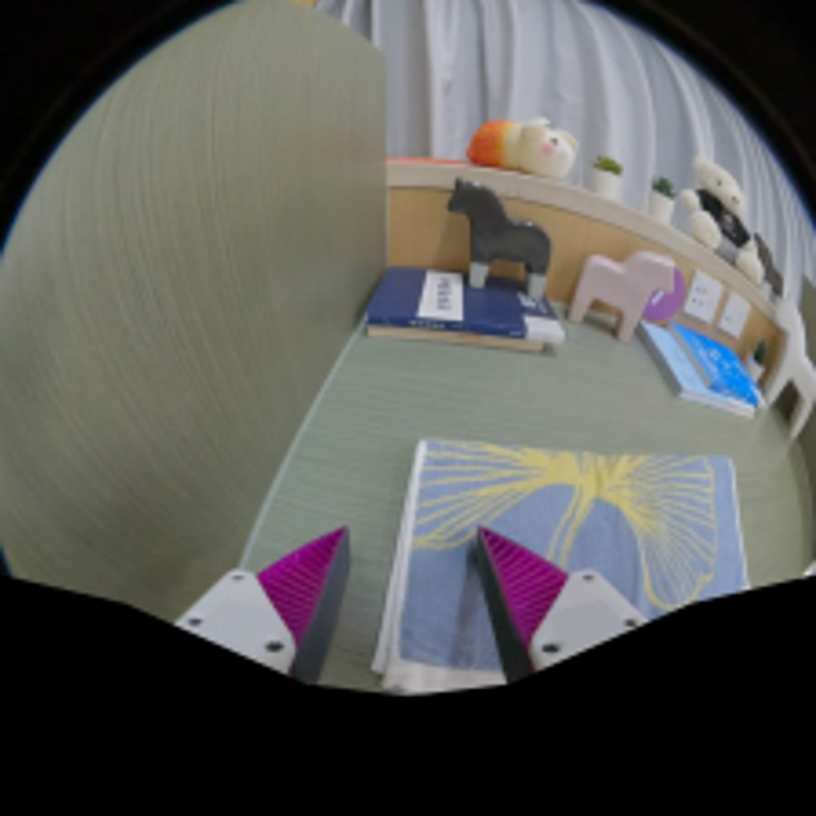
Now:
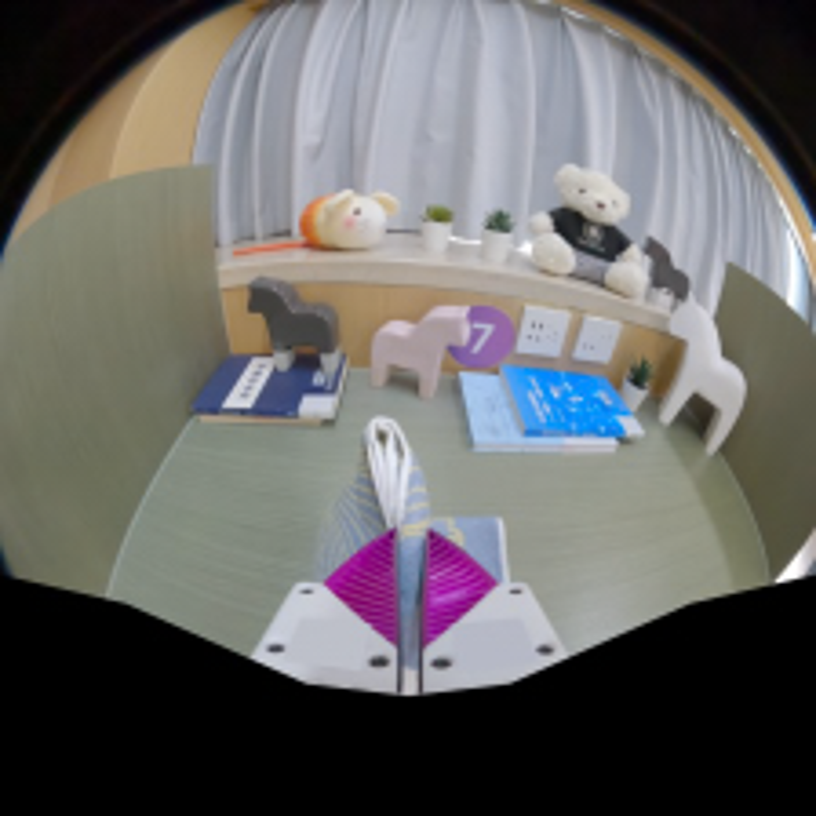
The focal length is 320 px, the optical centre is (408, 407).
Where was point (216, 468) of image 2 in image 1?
[422, 394]
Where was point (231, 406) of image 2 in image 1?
[431, 316]
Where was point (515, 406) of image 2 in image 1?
[695, 361]
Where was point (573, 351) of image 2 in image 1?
[719, 321]
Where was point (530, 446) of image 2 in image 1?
[713, 400]
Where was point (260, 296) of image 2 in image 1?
[464, 197]
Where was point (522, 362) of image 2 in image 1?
[685, 322]
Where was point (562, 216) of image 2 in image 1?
[706, 199]
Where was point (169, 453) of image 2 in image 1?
[329, 375]
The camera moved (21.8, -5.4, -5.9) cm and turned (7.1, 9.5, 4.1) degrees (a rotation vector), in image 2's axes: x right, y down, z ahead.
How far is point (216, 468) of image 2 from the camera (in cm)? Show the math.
In image 1: (422, 394)
Lens distortion: too large to triangulate
Depth by eye ≈ 36.2 cm
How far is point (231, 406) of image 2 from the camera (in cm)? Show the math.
In image 1: (431, 316)
Lens distortion: too large to triangulate
Depth by eye ≈ 41.4 cm
